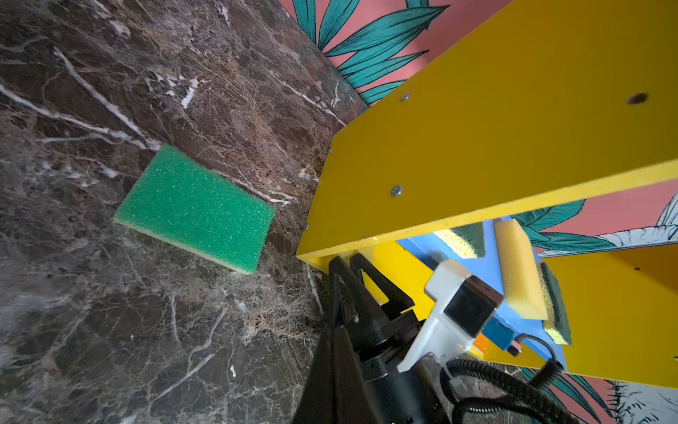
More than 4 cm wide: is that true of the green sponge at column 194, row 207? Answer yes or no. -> Yes.
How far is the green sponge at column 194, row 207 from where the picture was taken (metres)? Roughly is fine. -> It's roughly 0.21 m from the lens.
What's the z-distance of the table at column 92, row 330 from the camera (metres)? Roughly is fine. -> Its depth is about 0.16 m.
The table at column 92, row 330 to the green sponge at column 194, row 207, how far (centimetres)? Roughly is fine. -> Around 10 cm, point to point.
